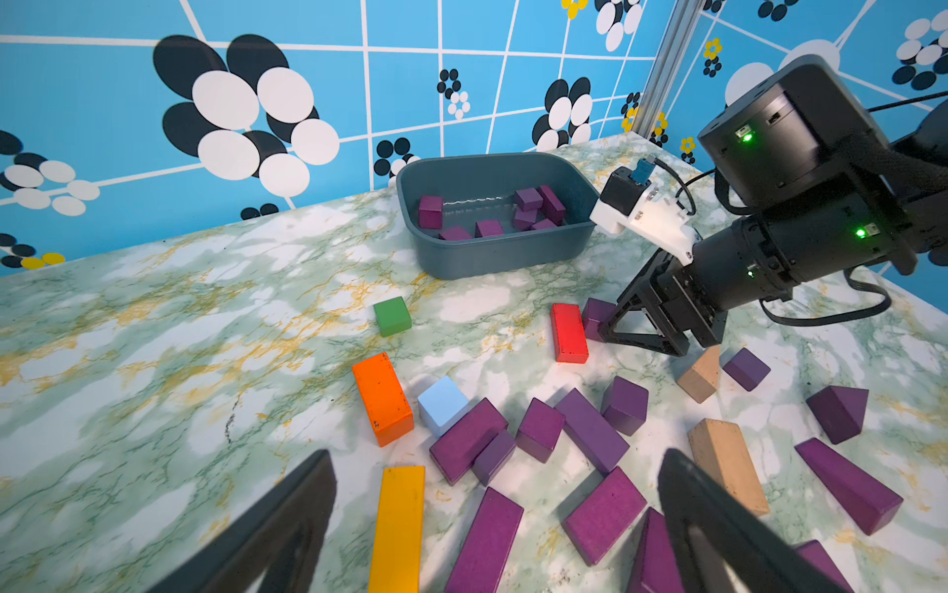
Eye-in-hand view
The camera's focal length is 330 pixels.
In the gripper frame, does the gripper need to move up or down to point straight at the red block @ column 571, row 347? down
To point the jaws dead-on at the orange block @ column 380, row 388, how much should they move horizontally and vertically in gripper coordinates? 8.7 centimetres to the left, 10.4 centimetres down
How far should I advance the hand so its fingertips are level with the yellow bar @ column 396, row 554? 5.0 centimetres
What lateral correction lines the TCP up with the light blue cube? 3.7 centimetres to the left
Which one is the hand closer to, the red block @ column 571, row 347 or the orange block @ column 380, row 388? the orange block
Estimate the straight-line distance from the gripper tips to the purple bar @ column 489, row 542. 16.7 centimetres
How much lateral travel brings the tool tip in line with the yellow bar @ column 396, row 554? 5.9 centimetres to the left
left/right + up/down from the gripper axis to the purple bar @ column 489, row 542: 0.1 centimetres to the left, 15.6 centimetres down
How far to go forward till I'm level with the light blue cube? 12.9 centimetres
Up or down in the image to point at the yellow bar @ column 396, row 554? down
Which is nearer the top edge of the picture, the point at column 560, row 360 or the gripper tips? the point at column 560, row 360
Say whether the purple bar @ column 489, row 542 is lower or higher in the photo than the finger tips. lower
